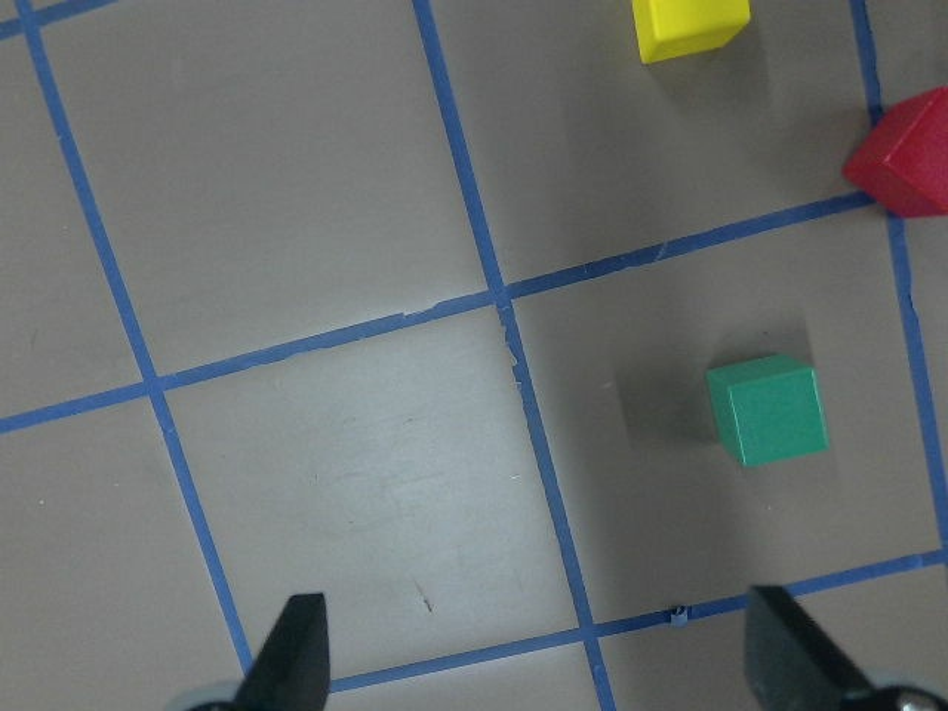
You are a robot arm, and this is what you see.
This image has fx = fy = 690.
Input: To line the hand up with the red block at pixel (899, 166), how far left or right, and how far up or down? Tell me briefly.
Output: You'd go 20.8 cm right and 13.5 cm up.
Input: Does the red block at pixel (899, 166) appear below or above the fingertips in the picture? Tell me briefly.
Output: The red block at pixel (899, 166) appears above the fingertips in the picture.
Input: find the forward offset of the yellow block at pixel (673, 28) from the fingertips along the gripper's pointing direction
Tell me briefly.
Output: 22.0 cm forward.
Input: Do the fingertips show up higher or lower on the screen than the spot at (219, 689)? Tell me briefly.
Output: The fingertips are higher in the picture.
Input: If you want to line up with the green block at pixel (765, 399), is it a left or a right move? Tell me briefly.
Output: Should be right.
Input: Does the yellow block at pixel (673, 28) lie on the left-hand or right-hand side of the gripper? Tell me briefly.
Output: Right.
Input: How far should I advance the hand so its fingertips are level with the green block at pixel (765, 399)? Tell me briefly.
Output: 22.9 cm along the approach axis.
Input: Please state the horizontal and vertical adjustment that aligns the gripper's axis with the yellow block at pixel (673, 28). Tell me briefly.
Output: Move the gripper 8.7 cm right and 20.4 cm up.
